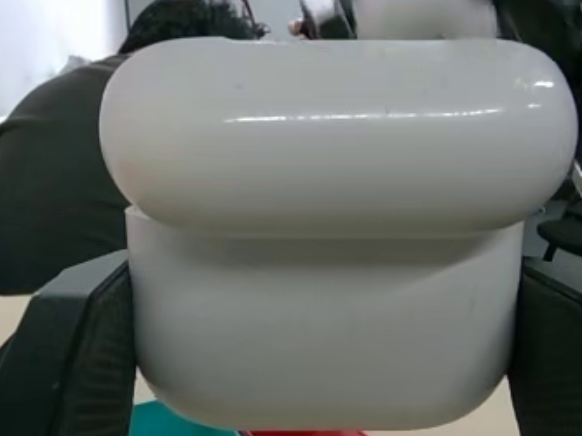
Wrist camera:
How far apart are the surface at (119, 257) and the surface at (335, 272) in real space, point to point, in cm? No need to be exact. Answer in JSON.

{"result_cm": 3}

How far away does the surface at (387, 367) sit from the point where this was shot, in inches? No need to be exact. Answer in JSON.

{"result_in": 3}

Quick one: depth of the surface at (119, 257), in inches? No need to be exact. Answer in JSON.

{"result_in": 4}

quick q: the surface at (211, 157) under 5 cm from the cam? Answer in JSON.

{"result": false}

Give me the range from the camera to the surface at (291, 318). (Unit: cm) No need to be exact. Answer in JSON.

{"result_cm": 9}

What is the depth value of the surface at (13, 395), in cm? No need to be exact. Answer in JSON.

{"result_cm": 6}

